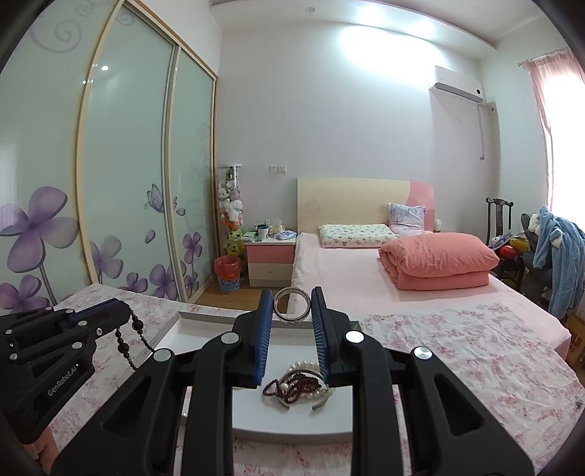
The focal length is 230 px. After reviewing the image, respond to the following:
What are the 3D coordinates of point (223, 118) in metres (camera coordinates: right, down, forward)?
(-0.740, -1.278, 2.113)

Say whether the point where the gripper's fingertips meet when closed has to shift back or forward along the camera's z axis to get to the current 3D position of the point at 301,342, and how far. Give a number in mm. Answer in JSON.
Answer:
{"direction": "forward", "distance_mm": 216}

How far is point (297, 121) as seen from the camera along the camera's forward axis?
208.2 centimetres

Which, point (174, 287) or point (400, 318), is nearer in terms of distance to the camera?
point (400, 318)

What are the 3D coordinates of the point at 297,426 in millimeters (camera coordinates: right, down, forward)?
(6, 214, 190)

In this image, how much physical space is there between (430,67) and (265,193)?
98.94 inches

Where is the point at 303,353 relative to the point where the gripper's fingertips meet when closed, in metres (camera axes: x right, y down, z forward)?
(0.017, 0.144, 0.191)

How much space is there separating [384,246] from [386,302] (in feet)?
1.796

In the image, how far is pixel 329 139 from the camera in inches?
82.87

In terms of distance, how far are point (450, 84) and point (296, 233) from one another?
2.560 metres

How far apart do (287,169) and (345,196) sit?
0.634 meters

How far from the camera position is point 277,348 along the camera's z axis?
1.084 ft

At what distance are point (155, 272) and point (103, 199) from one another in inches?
25.69

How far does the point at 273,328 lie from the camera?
35.9cm

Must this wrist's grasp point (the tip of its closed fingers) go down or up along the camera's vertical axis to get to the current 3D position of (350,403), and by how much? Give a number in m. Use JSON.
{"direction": "down", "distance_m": 0.169}

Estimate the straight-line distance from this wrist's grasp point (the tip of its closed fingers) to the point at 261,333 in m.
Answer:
0.047

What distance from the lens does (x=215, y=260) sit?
6.724 feet

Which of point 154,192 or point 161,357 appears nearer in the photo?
point 161,357

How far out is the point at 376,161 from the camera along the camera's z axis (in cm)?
211.4

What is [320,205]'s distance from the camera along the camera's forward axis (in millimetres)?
2191

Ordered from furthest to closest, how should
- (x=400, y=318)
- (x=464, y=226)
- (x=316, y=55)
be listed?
(x=464, y=226), (x=316, y=55), (x=400, y=318)

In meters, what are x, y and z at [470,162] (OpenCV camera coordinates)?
(2.156, -0.912, 1.992)

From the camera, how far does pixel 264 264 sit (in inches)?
81.44

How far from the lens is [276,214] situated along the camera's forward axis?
2.316m

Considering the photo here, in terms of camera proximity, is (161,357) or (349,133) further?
(349,133)

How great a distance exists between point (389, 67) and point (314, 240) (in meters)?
2.139

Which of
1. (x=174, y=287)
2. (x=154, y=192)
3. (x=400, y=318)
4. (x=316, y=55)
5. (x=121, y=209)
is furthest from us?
(x=316, y=55)
